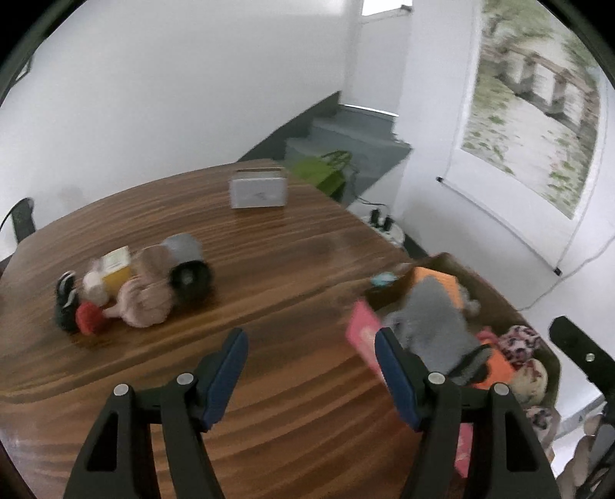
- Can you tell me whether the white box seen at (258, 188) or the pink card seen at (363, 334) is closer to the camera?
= pink card
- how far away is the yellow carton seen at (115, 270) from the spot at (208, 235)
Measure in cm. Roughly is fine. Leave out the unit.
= 17
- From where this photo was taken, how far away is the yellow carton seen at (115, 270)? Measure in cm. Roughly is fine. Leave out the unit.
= 22
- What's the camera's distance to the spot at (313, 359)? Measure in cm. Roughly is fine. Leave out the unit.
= 22
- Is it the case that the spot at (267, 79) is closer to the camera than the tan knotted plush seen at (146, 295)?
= No
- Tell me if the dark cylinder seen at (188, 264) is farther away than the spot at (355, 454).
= Yes
